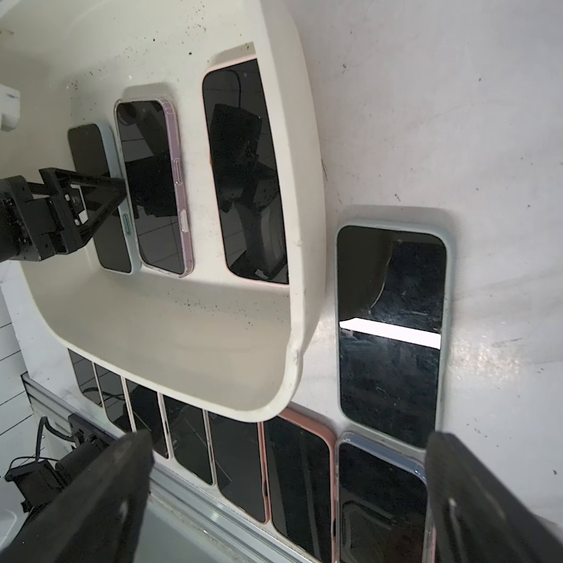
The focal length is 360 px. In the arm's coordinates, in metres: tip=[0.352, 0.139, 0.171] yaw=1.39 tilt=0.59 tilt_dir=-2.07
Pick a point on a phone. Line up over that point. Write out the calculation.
Phone: at (147, 122)
Going straight down, the gripper lands at: (425, 277)
Offset right in the image ≈ -0.240 m
Offset up in the image ≈ 0.085 m
Image right, in the arm's axes = (cos(yaw), sin(yaw)) = (cos(1.39), sin(1.39)) = (0.180, 0.984)
Image up, in the arm's axes = (-sin(yaw), cos(yaw)) = (-0.984, 0.180)
Move = offset right · image right + offset up · image up = -0.240 · (0.180, 0.984) + 0.085 · (-0.984, 0.180) = (-0.127, -0.221) m
Goal = tip + move = (0.352, 0.139) + (-0.127, -0.221) = (0.225, -0.082) m
Length of the move = √((-0.127)² + (-0.221)²) = 0.255 m
Lined up before moving (within 0.02 m)? 0.255 ≥ 0.02, so no
